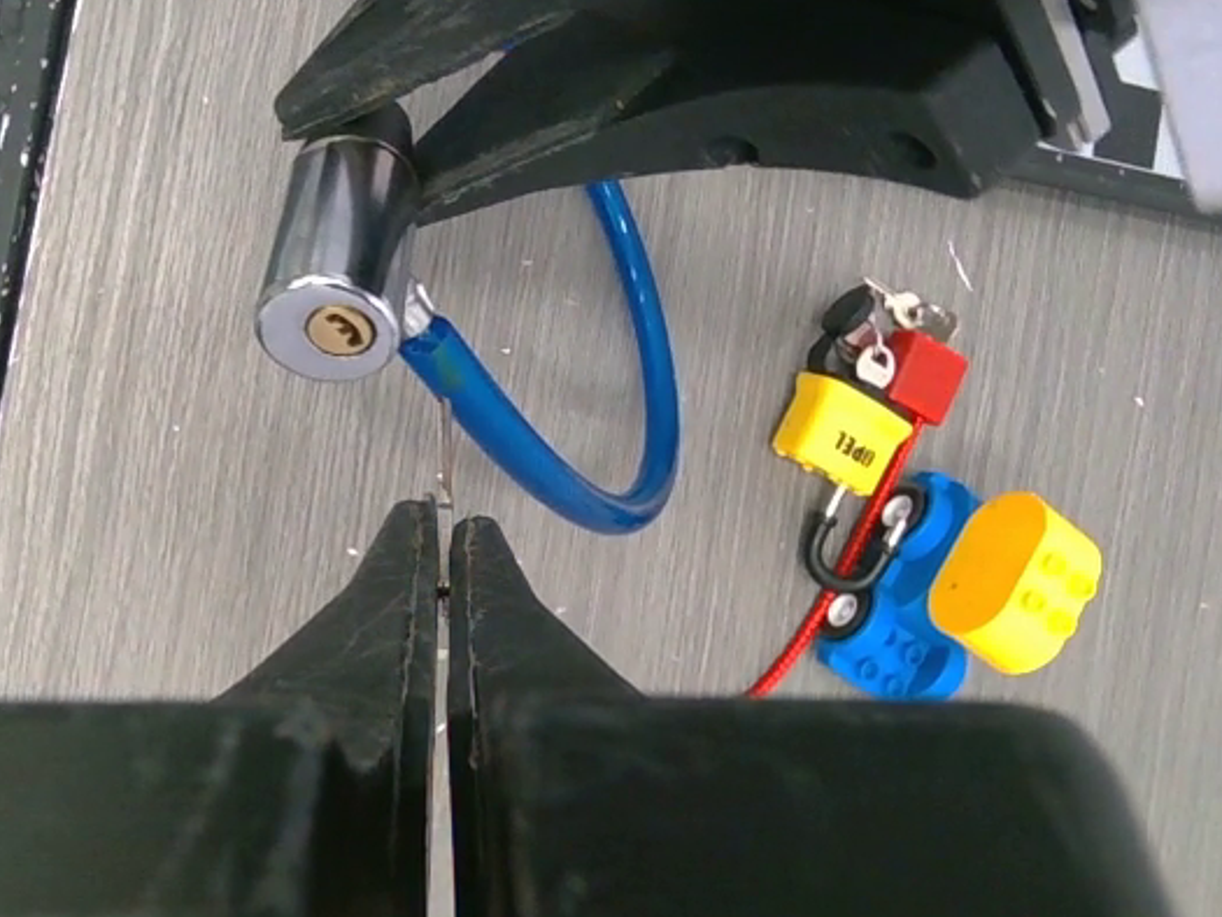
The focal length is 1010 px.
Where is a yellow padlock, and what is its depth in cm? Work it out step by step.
Position in the image: (841, 434)
Edge pixels: (790, 407), (890, 457)
Size in pixels = √((890 − 790)² + (457 − 407)²) = 112 px
Actual size ≈ 4.5 cm
Distance from the camera = focal length × actual size / size in pixels = 1010 × 4.5 / 112 = 40.6 cm
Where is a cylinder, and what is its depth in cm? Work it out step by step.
Position in the image: (334, 285)
Edge pixels: (278, 230), (407, 250)
Size in pixels = √((407 − 278)² + (250 − 230)²) = 131 px
Actual size ≈ 2.2 cm
Distance from the camera = focal length × actual size / size in pixels = 1010 × 2.2 / 131 = 17.0 cm
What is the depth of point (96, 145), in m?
0.342
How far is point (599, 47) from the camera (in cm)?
18.3
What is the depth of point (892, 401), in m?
0.417
